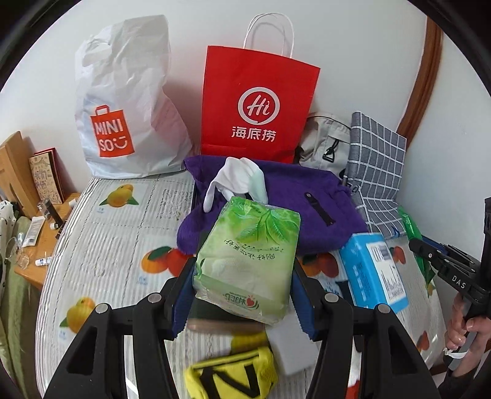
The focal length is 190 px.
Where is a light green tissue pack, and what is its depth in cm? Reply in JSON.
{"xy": [244, 261], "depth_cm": 10.2}
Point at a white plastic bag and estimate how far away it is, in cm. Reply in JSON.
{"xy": [132, 130], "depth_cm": 25.5}
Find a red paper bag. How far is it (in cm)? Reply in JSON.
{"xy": [258, 96], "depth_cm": 32.0}
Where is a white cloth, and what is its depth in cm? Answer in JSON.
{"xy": [239, 178], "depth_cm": 34.3}
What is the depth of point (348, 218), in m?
0.36
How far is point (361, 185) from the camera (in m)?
0.40
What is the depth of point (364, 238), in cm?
27.7
